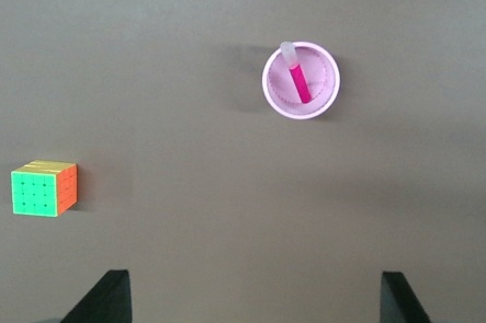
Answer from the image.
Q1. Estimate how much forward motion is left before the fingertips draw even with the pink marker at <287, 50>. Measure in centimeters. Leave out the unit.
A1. 32.8

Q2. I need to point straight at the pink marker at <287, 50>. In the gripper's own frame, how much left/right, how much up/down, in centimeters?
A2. right 1.6 and up 13.3

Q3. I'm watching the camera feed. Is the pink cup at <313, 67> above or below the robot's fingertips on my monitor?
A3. above

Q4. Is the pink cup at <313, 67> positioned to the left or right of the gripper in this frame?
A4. right

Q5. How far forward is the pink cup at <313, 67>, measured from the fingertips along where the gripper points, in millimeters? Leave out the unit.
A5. 429

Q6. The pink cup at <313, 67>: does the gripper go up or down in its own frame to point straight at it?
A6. up

